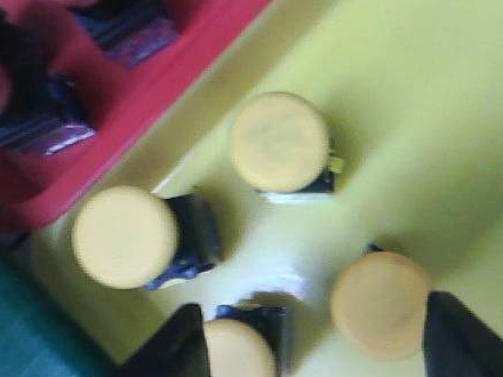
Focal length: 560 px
Prompt: Does the TCP fall short of the yellow plastic tray at (489,70) after 13 centimetres along its heading? Write 1 for yes and 0 for no.
Response: 1

Prompt: Tell me whether the yellow mushroom-head push button at (380,291) or the yellow-capped button at (124,232) is closer to the end effector's fingertips.
Response: the yellow mushroom-head push button

Prompt: What's the left-right and up-down distance between where the gripper is pointing and the yellow plastic tray at (489,70)?
Response: right by 8.3 centimetres; up by 2.8 centimetres

